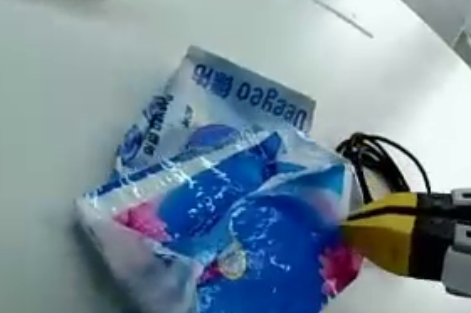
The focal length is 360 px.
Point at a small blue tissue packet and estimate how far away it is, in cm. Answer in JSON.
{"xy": [216, 236], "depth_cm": 16.2}
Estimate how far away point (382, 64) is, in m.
0.454
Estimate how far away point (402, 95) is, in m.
0.435
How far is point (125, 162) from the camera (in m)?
0.179
